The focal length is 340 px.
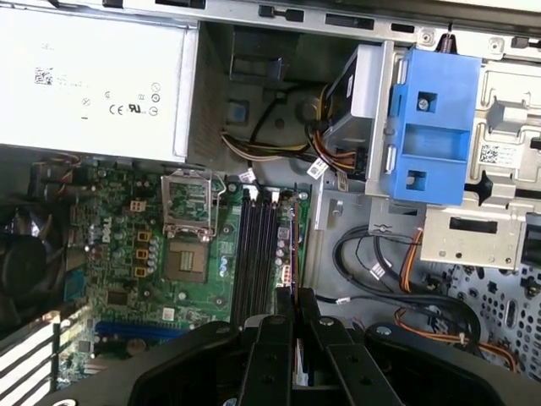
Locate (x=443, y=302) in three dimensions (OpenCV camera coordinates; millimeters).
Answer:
(159, 88, 306)

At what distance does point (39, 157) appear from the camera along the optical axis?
10.42 inches

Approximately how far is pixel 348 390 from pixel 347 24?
0.589 feet

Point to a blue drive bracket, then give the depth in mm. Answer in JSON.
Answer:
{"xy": [431, 127], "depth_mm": 185}

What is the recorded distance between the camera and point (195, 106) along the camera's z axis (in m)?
0.20

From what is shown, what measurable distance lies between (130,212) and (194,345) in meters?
0.27

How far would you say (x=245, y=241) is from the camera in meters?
0.34

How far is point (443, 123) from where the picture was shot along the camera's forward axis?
183 millimetres

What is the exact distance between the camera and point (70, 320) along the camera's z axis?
1.140ft

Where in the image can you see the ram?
(293, 249)

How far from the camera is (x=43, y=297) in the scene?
0.27 meters

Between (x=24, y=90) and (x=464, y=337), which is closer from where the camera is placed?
(x=24, y=90)

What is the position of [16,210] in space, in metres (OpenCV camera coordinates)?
(-0.176, 0.002, 0.228)

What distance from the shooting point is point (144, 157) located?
0.19 m

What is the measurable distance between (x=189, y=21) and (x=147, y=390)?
0.605 feet

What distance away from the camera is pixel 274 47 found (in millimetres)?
191

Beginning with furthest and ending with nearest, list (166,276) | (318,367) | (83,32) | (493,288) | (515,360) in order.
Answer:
1. (166,276)
2. (493,288)
3. (515,360)
4. (83,32)
5. (318,367)

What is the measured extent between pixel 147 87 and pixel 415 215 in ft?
0.79

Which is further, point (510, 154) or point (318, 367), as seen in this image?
point (510, 154)
